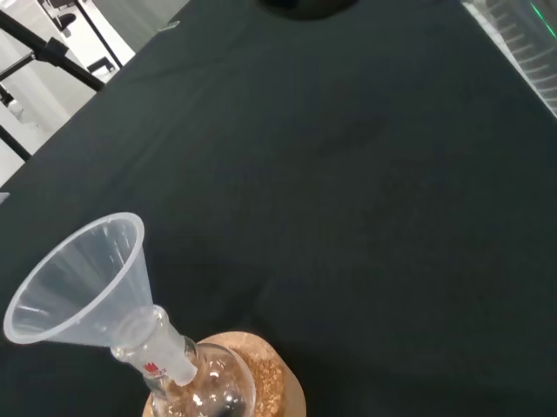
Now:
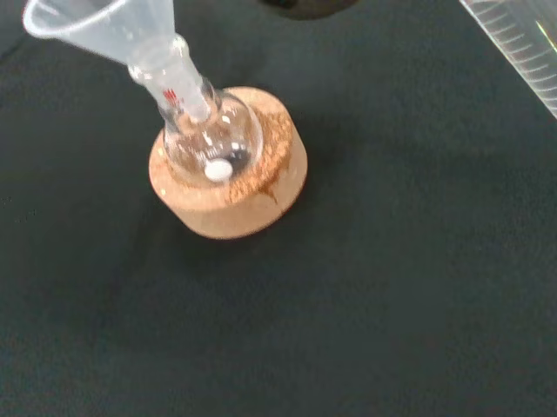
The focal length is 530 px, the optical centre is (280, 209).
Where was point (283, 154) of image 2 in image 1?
[275, 410]
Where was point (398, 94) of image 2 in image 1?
[390, 322]
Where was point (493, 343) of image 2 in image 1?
out of view
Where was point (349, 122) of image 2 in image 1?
[345, 356]
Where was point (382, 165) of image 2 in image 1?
[384, 407]
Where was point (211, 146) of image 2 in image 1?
[200, 406]
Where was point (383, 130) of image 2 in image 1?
[380, 365]
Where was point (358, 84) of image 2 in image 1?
[350, 313]
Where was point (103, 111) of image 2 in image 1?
[105, 357]
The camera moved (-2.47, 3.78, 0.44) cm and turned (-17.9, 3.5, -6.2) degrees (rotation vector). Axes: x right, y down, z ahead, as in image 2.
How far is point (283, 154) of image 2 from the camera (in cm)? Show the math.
Same point in image 1: (275, 410)
Lens distortion: small
Corrected for the turn = (275, 410) rotated by (17.9, -3.5, 6.2) degrees = (232, 233)
Parallax in y = 233 − 154 = 79 px
Pixels from centre = 233 − 209 = 24 px
Depth = (focal length × move down − pixels from centre × move ahead) / parallax = (530 × 3.78 − 24 × 0.44) / 79 = (2003.4 − 10.56) / 79 = 1992.84 / 79 = 25.2 cm
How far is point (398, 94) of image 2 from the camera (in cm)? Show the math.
Same point in image 1: (390, 322)
Lens distortion: small
Corrected for the turn = (390, 322) rotated by (17.9, -3.5, 6.2) degrees = (351, 164)
Parallax in y = 164 − 94 = 70 px
Pixels from centre = 164 − 209 = -45 px
Depth = (focal length × move down − pixels from centre × move ahead) / parallax = (530 × 3.78 − (-45) × 0.44) / 70 = (2003.4 − (-19.8)) / 70 = 2023.2 / 70 = 28.9 cm
